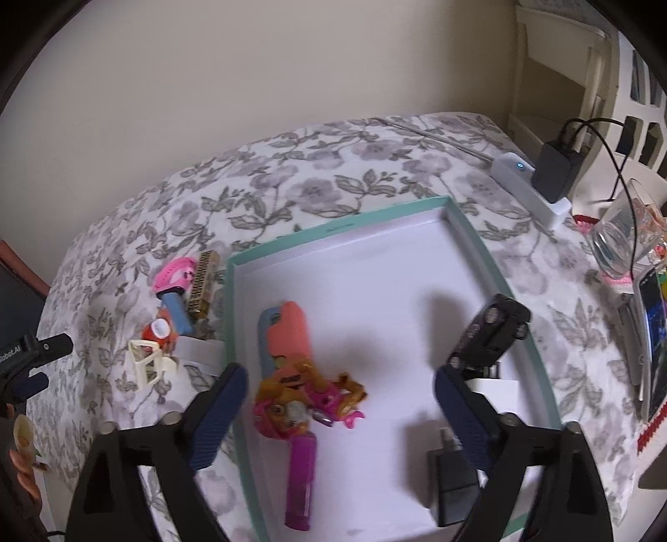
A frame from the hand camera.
Prompt: What's the 3D distance the black toy car @ (492, 334) to the pink watch @ (175, 273)?
Options: 510 millimetres | 342 millimetres
Response: 342 millimetres

Prompt: The orange phone case @ (288, 329) or the black toy car @ (492, 334), which one's closer?
Options: the orange phone case | the black toy car
Response: the black toy car

Prompt: What depth would a depth sensor at the camera report for the spot at pixel (374, 105)?
Options: 124 millimetres | 72 millimetres | 375 millimetres | 216 millimetres
Response: 375 millimetres

Prompt: Please compute the straight-line distance between the black charger @ (452, 484) and the orange phone case @ (288, 329).
Options: 159 millimetres | 303 millimetres
Response: 159 millimetres

Prompt: please estimate depth for the spot at pixel (292, 360)
Options: 182 millimetres | 85 millimetres
Response: 182 millimetres

Prompt: the purple tube @ (302, 480) or the small orange toy @ (156, 332) nearer to camera
Options: the purple tube | the small orange toy
Response: the purple tube

